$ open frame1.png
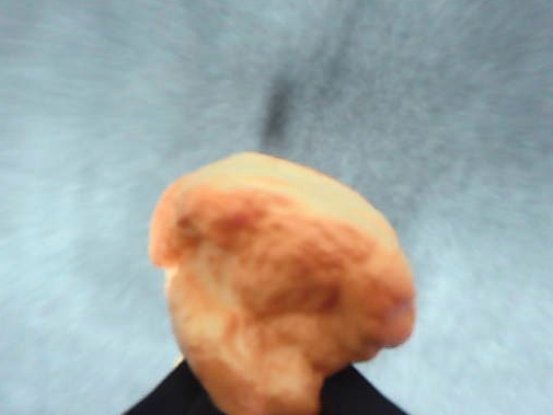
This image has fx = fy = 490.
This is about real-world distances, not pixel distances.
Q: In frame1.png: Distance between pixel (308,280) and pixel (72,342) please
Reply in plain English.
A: They're about 5.2 in apart.
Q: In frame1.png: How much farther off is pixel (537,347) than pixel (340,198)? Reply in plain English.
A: Looks like 2.9 in.
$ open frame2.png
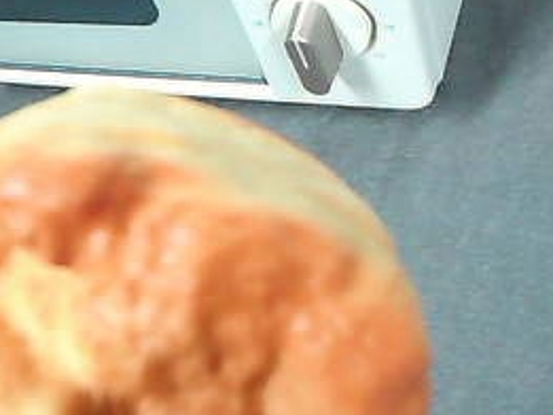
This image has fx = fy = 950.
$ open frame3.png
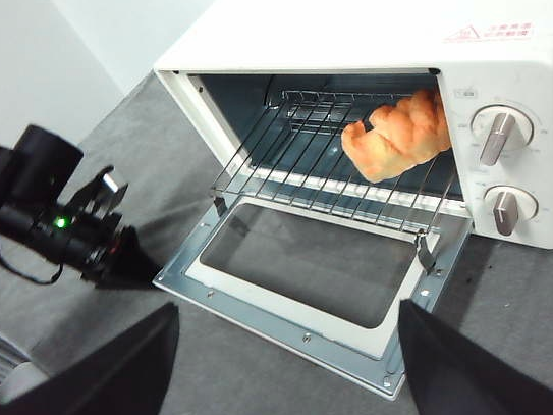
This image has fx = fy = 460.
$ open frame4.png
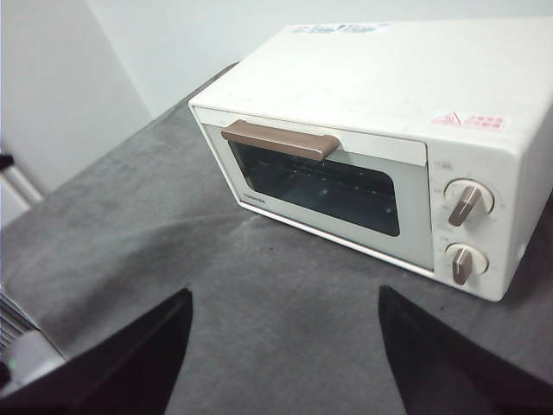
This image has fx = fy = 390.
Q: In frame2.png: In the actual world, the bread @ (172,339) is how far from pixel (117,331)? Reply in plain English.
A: Looks like 0.2 in.
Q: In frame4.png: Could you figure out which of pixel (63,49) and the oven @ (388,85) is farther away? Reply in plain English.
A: That would be pixel (63,49).
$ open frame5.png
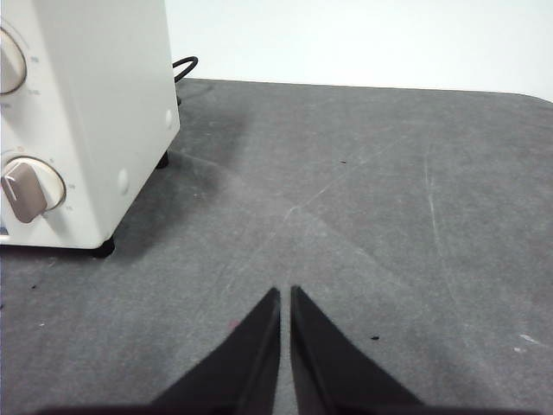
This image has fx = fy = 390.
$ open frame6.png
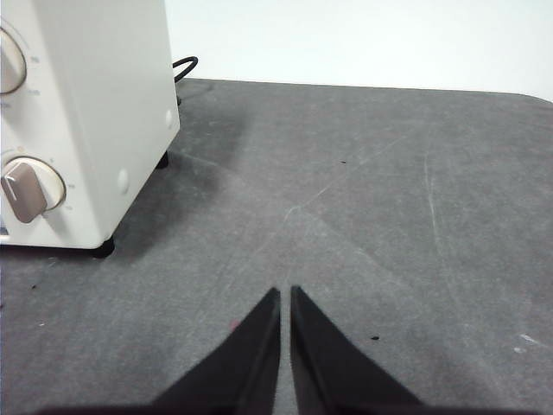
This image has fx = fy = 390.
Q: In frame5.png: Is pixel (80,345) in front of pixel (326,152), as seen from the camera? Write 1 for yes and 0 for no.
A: 1
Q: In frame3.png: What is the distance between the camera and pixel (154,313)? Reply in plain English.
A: It's 4.5 in away.
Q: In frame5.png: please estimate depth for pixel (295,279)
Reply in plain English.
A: That's 11.2 in.
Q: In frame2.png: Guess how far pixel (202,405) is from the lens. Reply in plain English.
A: The depth is 3.2 in.
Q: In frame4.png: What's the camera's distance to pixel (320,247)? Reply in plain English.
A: Around 20.1 in.
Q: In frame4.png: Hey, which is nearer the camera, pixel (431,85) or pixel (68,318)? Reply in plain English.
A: Going with pixel (431,85).
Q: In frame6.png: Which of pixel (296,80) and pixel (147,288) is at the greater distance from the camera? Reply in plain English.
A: That would be pixel (296,80).
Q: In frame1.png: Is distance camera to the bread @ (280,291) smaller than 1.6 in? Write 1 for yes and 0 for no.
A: 0
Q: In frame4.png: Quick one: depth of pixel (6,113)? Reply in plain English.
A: I'd estimate 46.6 in.
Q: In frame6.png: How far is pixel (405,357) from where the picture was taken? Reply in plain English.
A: The camera is 9.2 in from pixel (405,357).
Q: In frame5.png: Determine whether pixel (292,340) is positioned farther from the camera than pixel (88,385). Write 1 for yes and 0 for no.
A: 0
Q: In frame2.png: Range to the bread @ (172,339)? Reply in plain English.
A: It's about 3.1 in away.
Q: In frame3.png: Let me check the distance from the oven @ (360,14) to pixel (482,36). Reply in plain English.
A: Looks like 4.2 in.
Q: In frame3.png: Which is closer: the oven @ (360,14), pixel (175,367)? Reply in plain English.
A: The oven @ (360,14), it seems.
